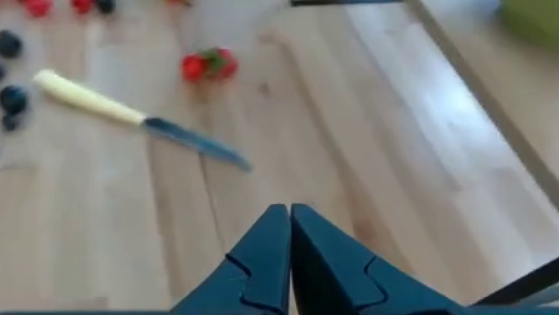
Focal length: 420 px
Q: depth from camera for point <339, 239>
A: 3.3 inches
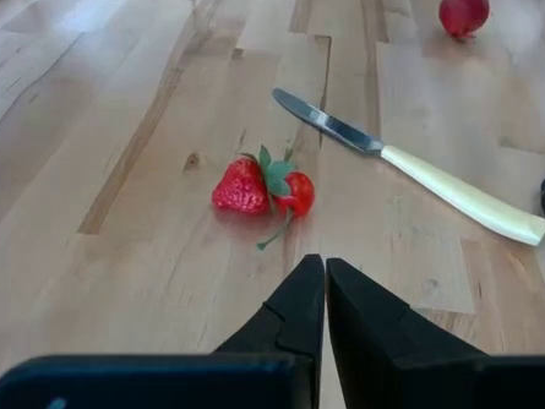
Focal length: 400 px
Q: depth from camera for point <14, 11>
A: 15.6 inches
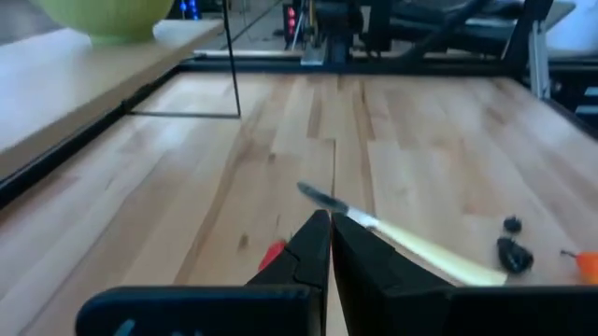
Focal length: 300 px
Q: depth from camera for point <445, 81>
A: 24.2 inches
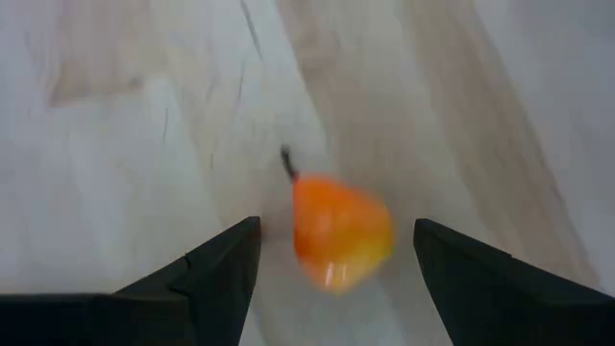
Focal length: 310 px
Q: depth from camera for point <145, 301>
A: 1.8 inches
